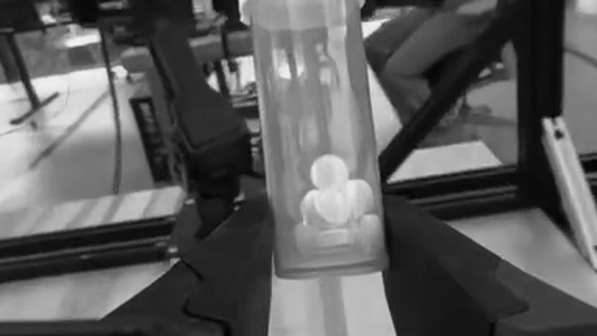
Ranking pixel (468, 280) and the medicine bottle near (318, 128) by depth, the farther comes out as the medicine bottle near (318, 128).
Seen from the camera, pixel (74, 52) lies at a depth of 155.3 in.
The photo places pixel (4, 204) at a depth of 101.2 in.
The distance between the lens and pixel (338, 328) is 18.3 in.
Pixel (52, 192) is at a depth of 102.1 in.
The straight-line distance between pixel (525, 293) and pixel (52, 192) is 112.3 in.
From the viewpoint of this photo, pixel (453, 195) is 23.6 in away.
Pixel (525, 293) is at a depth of 2.6 in.
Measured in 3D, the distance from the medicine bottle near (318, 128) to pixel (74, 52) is 171.3 in.
